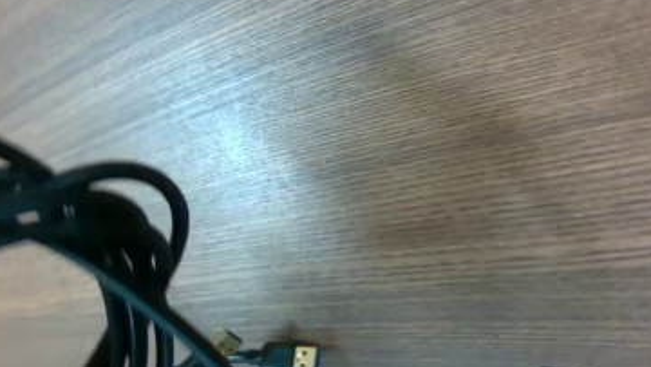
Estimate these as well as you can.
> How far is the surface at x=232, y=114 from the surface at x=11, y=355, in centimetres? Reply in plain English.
The actual distance between the surface at x=232, y=114 and the surface at x=11, y=355 is close to 27.7 cm.
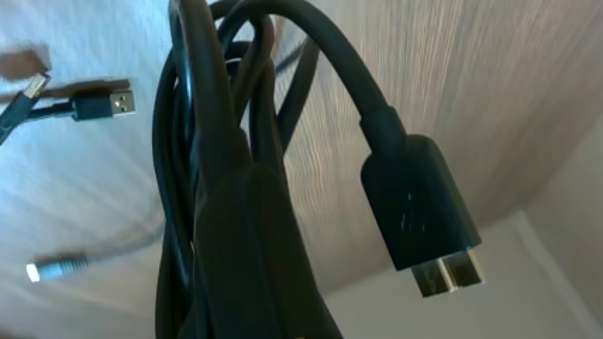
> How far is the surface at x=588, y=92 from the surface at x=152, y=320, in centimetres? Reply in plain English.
The actual distance between the surface at x=588, y=92 and the surface at x=152, y=320 is close to 58.8 cm.
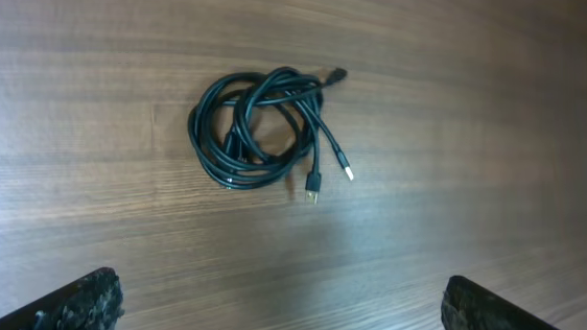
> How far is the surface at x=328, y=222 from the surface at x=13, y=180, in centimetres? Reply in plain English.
The actual distance between the surface at x=328, y=222 and the surface at x=13, y=180 is close to 29.5 cm.
